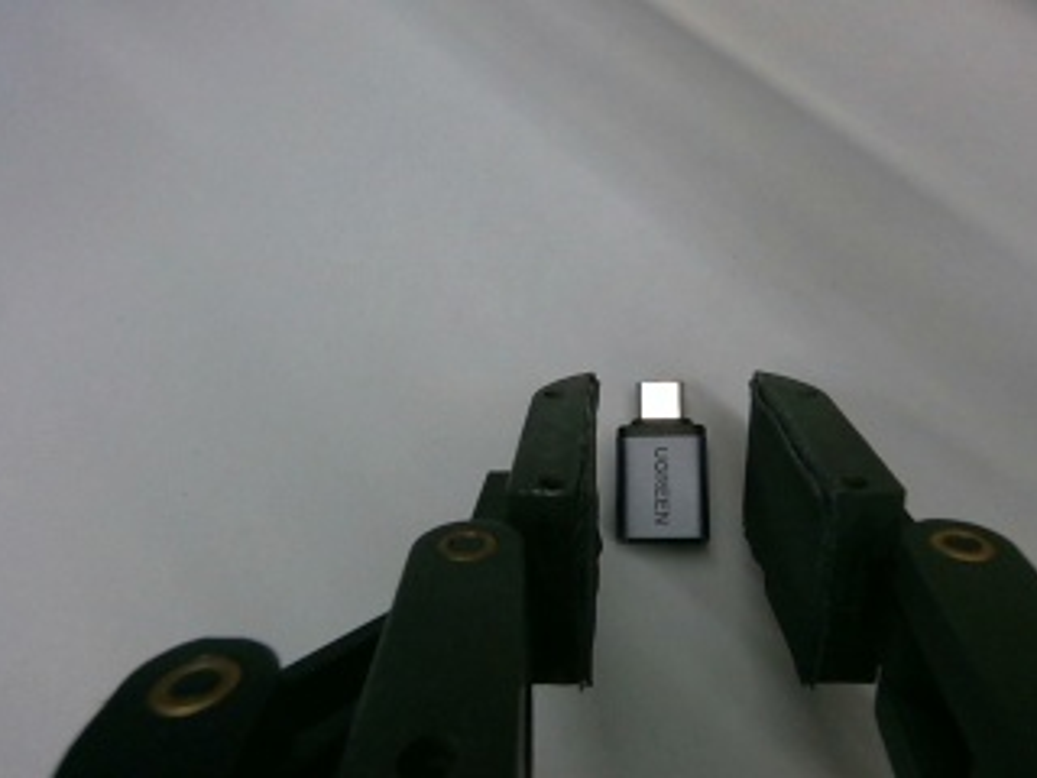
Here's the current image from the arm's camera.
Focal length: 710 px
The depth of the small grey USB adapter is eleven centimetres.
